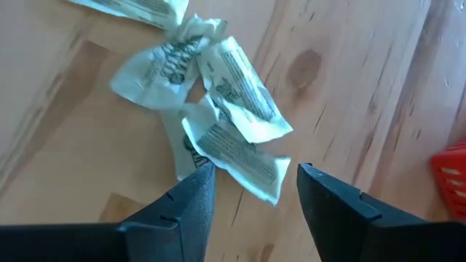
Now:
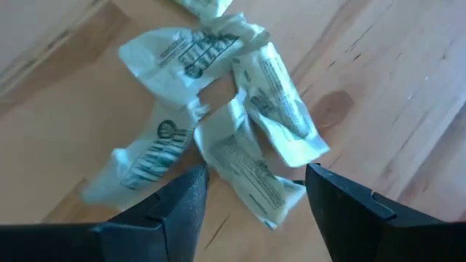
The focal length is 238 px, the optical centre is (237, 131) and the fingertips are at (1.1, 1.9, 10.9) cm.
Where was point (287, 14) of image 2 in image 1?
[237, 1]
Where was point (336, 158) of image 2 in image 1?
[321, 110]
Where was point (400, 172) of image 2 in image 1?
[383, 107]
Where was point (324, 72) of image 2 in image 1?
[287, 38]
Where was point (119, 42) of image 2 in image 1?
[107, 77]
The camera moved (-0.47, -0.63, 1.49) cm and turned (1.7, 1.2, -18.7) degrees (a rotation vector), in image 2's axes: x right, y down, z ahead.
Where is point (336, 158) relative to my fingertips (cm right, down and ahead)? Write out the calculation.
Match in image 1: (321, 110)
Lens distortion: small
With the camera's turn undone = (321, 110) rotated by (-1.7, -1.2, 18.7) degrees = (317, 144)
Shift in x = 317 − 336 = -19 px
Pixels from centre = 317 − 237 = 80 px
Depth = (focal length × move right − pixels from centre × move ahead) / shift = (238 × (-0.47) − 80 × 1.49) / (-19) = (-111.86 − 119.2) / (-19) = -231.06 / (-19) = 12.2 cm
Right of the camera = (x − centre x) × depth / focal length = (336 − 237) × 12.2 / 238 = 5.1 cm
Down from the camera = (y − centre y) × depth / focal length = (158 − 131) × 12.2 / 238 = 1.4 cm
Offset = (right, down, depth) − fingertips = (5.1, 1.4, 12.2) − (1.1, 1.9, 10.9) = (4.0, -0.5, 1.3) cm
Between the fingers? maybe
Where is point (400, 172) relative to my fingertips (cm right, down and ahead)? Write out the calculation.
Match in image 1: (383, 107)
Lens distortion: small
With the camera's turn undone = (383, 107) rotated by (-1.7, -1.2, 18.7) degrees = (375, 161)
Shift in x = 375 − 400 = -25 px
Pixels from centre = 375 − 237 = 138 px
Depth = (focal length × move right − pixels from centre × move ahead) / shift = (238 × (-0.47) − 138 × 1.49) / (-25) = (-111.86 − 205.62) / (-25) = -317.48 / (-25) = 12.7 cm
Right of the camera = (x − centre x) × depth / focal length = (400 − 237) × 12.7 / 238 = 8.7 cm
Down from the camera = (y − centre y) × depth / focal length = (172 − 131) × 12.7 / 238 = 2.2 cm
Offset = (right, down, depth) − fingertips = (8.7, 2.2, 12.7) − (1.1, 1.9, 10.9) = (7.6, 0.3, 1.8) cm
Between the fingers? no
